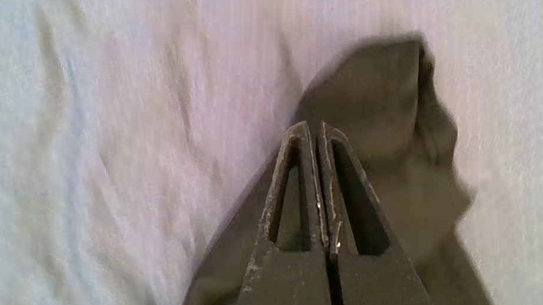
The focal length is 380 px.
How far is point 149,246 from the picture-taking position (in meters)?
0.20

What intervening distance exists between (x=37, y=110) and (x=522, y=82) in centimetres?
29.2

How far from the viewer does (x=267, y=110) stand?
0.22 metres

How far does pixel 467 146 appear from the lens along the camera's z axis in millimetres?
232

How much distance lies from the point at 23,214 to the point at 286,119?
0.15 m

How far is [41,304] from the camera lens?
0.623 ft

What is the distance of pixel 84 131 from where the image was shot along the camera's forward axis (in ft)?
0.67

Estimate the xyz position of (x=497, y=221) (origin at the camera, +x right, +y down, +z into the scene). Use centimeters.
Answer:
(13.7, 4.2, 22.6)

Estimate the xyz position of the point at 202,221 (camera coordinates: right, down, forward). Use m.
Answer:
(-0.037, 0.037, 0.205)

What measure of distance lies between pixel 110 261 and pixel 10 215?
0.06 metres

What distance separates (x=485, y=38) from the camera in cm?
24.3

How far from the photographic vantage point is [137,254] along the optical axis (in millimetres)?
198

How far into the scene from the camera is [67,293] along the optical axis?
192 millimetres

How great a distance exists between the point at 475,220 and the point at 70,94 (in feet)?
0.80

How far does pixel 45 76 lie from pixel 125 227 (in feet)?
0.30

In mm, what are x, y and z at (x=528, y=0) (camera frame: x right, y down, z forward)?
(176, -104, 250)

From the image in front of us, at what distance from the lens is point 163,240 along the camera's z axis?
201 millimetres

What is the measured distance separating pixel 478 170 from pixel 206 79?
0.570 ft
